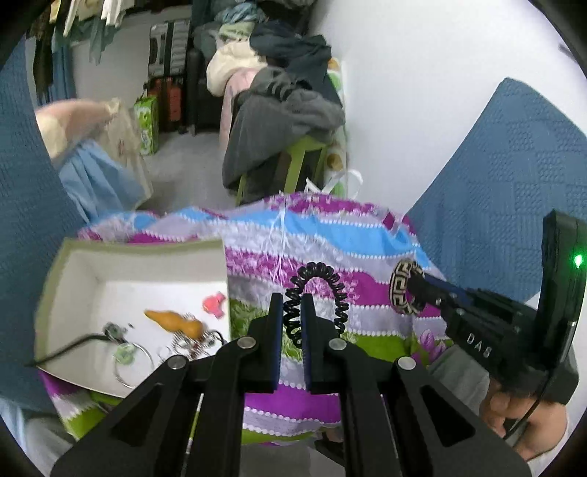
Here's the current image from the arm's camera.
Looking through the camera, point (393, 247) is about 0.412 meters away.
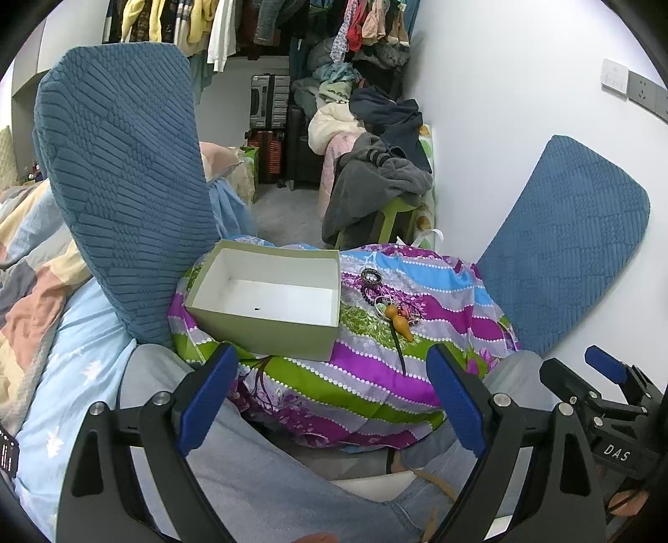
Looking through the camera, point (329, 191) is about 1.309 meters away.
